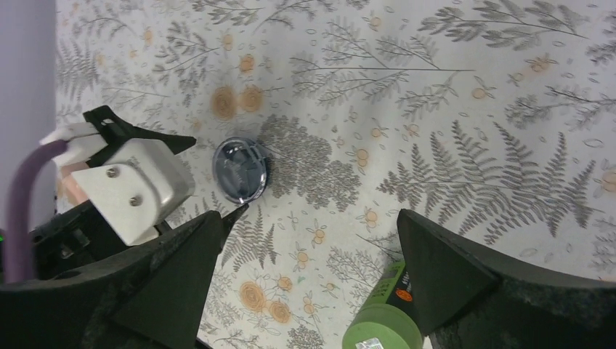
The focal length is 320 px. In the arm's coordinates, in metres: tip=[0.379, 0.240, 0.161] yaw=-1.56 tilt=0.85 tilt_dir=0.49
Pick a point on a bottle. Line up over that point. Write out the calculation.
Bottle: at (385, 320)
Spot straight below the gripper: (391, 176)
Error right in the image ≈ 0.023 m
Error up in the image ≈ -0.080 m
Image right, in the arm's axes = (cos(yaw), sin(yaw)) = (cos(-1.56), sin(-1.56)) = (0.011, -1.000)
Image up, in the arm's axes = (-sin(yaw), cos(yaw)) = (1.000, 0.011)
Move = error right * image right + error up * image up = 0.023 * (0.011, -1.000) + (-0.080) * (1.000, 0.011) = (-0.080, -0.024) m
New position = tip + move = (0.379, 0.240) + (-0.080, -0.024) = (0.299, 0.216) m
Length of the move = sqrt((-0.080)^2 + (-0.024)^2) = 0.084 m
Already lined up (within 0.02 m)? 0.084 >= 0.02, so no
